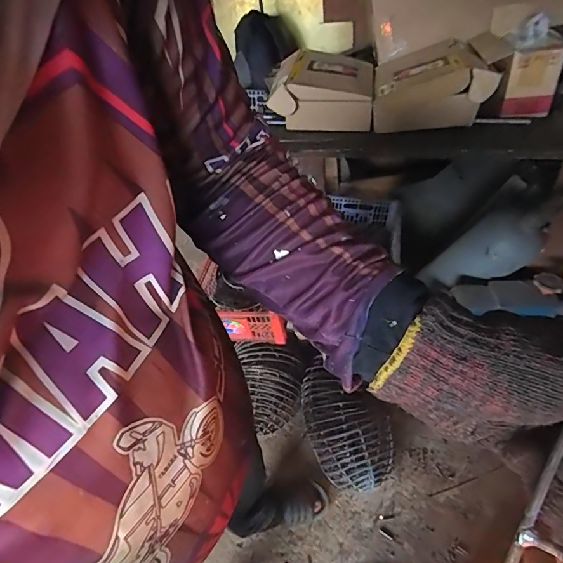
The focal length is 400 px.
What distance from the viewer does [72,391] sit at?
204 millimetres

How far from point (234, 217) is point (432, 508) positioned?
1.122 metres

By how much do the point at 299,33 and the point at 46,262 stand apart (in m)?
1.941

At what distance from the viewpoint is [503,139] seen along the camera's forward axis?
35.89 inches

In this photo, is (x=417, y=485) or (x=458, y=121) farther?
(x=417, y=485)

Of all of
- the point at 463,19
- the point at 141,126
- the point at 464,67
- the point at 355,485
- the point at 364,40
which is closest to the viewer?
the point at 141,126

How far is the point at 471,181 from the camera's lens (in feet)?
5.256

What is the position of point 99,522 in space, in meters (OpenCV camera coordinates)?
(-0.091, 0.121, 0.204)

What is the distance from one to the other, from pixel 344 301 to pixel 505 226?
3.112 ft

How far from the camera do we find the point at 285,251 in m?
0.265

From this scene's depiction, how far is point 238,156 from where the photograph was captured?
11.06 inches

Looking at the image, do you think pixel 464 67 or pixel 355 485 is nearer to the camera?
pixel 464 67

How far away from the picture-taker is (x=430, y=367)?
0.686 feet

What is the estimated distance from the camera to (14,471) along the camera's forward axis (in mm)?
188

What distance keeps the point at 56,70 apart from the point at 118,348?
0.444ft

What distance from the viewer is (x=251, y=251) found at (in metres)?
0.275

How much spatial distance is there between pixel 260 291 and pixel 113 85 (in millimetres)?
151

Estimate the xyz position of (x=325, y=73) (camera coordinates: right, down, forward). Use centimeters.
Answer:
(11.0, -52.0, 98.5)

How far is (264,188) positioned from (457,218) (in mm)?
1711

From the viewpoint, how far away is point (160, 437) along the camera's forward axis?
22.4 centimetres

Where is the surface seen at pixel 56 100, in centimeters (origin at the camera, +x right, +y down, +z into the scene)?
(-8.7, -7.0, 15.5)

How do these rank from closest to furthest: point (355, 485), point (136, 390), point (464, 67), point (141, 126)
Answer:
1. point (141, 126)
2. point (136, 390)
3. point (464, 67)
4. point (355, 485)

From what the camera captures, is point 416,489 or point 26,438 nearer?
point 26,438
